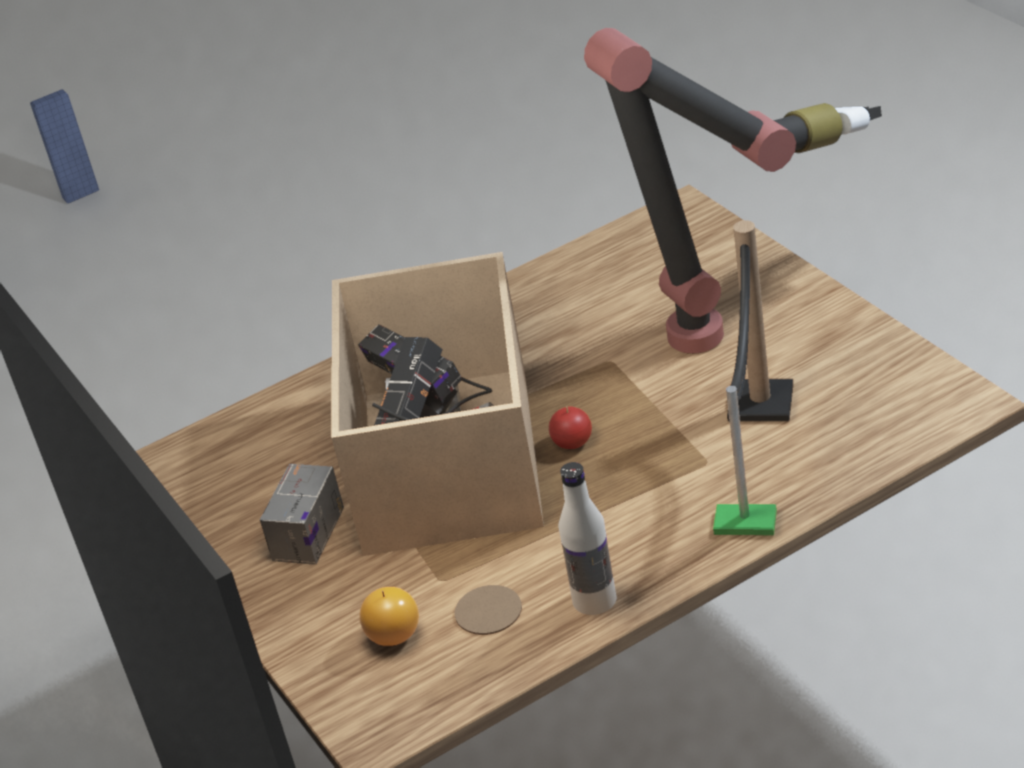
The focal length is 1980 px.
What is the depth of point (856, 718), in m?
3.330
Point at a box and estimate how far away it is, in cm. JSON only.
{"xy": [302, 514], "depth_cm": 277.1}
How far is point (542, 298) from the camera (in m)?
3.238
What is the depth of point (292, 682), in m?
2.628
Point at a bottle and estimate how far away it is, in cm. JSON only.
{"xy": [585, 546], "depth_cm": 256.8}
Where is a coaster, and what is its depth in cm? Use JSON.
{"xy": [488, 609], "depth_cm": 267.6}
